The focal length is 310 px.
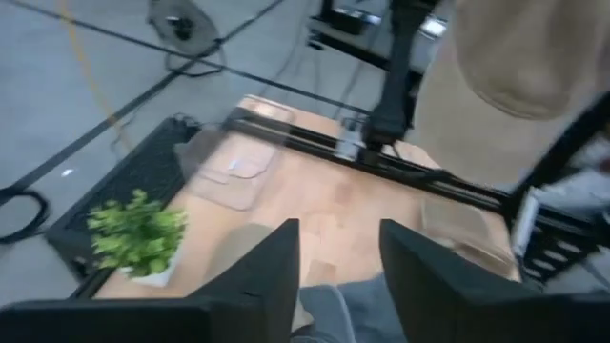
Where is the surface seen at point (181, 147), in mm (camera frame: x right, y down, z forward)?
(-243, -53, 593)

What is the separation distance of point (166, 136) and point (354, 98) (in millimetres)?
2011

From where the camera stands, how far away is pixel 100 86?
2.286m

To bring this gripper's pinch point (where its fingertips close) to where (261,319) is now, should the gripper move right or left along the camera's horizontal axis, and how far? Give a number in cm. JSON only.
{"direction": "left", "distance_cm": 1.9}

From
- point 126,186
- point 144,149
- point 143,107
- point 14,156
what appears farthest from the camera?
point 143,107

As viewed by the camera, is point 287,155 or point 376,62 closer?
point 287,155

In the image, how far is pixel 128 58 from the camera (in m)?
2.634

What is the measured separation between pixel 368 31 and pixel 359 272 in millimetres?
889

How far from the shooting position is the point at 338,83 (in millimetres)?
3022

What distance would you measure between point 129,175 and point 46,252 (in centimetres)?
74.4

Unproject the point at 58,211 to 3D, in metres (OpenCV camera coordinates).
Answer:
(-1.217, 0.178, 1.492)

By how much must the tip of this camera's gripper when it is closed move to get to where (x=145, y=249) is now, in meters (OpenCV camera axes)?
(-0.221, 0.078, 0.289)

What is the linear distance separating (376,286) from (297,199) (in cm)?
25.4

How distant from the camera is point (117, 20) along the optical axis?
310.8 centimetres

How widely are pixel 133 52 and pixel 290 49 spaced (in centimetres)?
153.6

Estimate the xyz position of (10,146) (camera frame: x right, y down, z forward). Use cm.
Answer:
(-168.0, -16.1, 173.0)

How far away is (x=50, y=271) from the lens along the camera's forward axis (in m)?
1.275

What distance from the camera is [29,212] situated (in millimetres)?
1427

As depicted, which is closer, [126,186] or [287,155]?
[287,155]

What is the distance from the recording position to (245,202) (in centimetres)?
64.1

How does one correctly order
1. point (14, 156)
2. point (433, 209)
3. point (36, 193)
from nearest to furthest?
point (433, 209), point (36, 193), point (14, 156)

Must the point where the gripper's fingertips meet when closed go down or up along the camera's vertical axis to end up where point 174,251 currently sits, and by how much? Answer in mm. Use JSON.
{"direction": "down", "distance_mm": 90}

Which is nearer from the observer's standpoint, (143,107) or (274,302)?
(274,302)

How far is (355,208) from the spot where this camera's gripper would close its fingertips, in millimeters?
592

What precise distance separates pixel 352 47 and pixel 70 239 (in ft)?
3.323

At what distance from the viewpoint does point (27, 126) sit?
1866mm

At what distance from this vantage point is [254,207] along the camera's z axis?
642 mm
